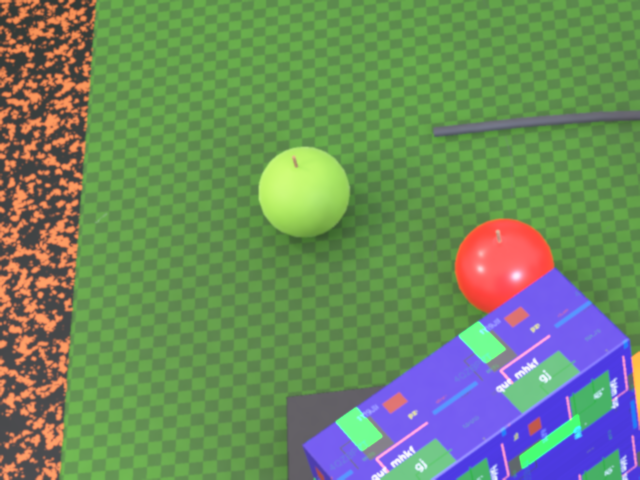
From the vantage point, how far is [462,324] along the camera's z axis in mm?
1405

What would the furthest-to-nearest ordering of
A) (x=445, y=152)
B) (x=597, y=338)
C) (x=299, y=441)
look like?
(x=445, y=152), (x=299, y=441), (x=597, y=338)

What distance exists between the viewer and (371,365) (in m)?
1.40

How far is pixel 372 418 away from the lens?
3.649ft

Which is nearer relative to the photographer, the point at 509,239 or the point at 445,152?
the point at 509,239

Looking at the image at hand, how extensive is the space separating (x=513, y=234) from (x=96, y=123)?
347mm

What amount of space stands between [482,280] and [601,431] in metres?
0.22

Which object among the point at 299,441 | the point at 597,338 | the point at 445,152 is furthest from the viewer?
the point at 445,152

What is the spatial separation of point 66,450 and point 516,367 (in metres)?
0.39

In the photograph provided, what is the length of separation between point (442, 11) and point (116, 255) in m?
0.29

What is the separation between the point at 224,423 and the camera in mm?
1392

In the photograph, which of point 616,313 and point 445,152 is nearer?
point 616,313

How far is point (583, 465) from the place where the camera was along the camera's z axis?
1.17m

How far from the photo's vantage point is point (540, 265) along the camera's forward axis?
1.37 metres

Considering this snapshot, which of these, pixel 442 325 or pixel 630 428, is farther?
pixel 442 325

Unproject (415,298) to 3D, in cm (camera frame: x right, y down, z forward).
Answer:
(6.2, 3.8, 142.3)

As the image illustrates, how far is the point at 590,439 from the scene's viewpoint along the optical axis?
1.16 meters

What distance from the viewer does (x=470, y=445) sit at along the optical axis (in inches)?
43.03

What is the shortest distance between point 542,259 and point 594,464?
220 millimetres

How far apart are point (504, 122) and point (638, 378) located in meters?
0.27

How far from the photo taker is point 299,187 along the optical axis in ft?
4.68

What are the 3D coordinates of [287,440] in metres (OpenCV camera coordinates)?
(-0.020, 0.123, 1.348)

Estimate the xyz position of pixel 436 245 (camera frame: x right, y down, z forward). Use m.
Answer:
(0.077, 0.004, 1.445)
